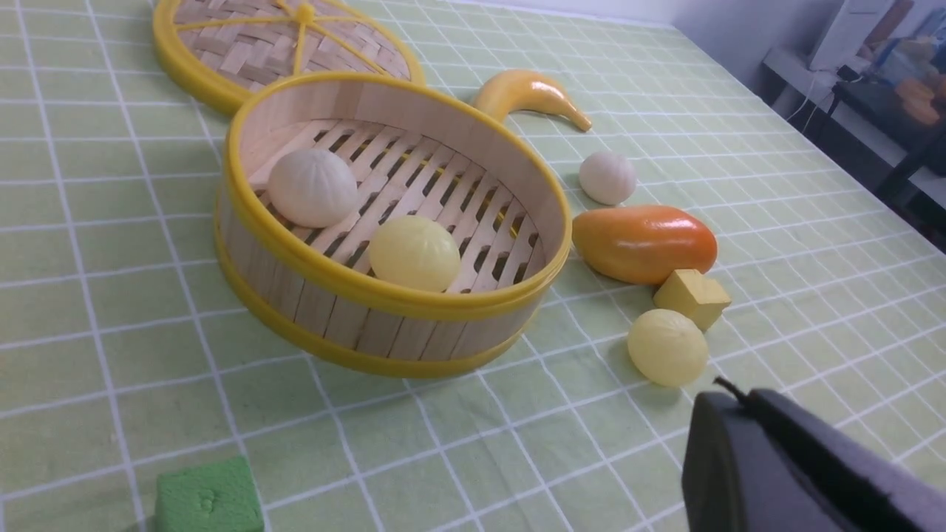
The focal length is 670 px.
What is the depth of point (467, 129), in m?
0.502
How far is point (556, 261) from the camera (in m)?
0.406
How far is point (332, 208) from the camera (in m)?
0.393
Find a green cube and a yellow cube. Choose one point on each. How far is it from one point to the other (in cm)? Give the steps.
Green cube: at (208, 503), depth ≈ 26.7 cm
Yellow cube: at (691, 294), depth ≈ 49.6 cm
Gap in the image plane ≈ 27.6 cm
Depth gap = 49.6 - 26.7 = 22.9 cm
Total distance = √(gap in the image plane² + depth gap²) = √(27.6² + 22.9²) = 35.9 cm
